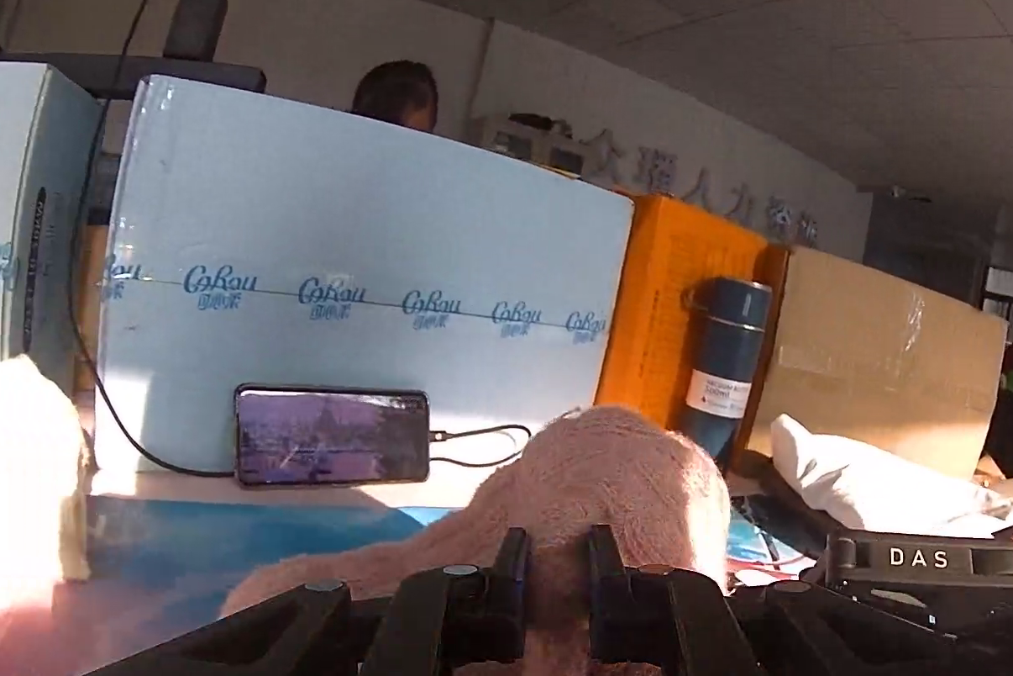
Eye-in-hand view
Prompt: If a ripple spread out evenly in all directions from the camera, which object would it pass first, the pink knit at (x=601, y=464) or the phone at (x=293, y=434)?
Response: The pink knit

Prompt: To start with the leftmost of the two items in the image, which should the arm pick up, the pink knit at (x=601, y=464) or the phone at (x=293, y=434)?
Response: The phone

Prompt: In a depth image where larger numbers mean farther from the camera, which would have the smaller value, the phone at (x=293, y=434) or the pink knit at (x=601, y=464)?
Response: The pink knit

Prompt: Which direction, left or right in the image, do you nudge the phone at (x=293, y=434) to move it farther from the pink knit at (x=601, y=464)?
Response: Left

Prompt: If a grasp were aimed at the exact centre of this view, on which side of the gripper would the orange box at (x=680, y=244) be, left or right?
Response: Right

